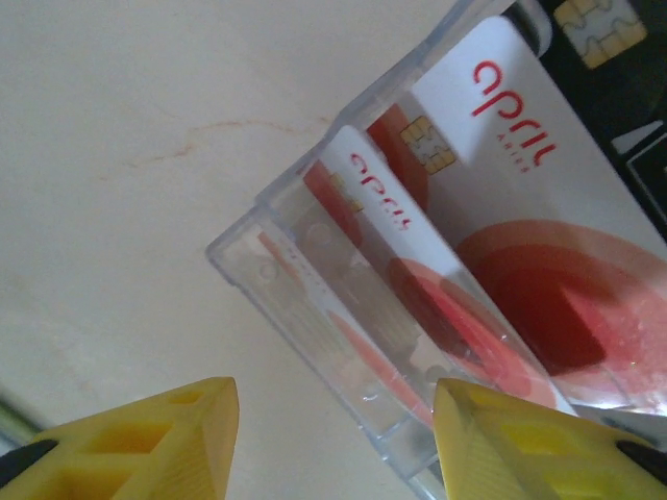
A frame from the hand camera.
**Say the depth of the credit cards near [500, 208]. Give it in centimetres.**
That's 8.3 centimetres.

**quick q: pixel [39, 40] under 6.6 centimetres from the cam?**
no

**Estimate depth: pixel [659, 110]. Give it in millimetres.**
63 millimetres or so.

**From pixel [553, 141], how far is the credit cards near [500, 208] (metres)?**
It comes to 0.017 metres.

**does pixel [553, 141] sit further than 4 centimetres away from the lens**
yes

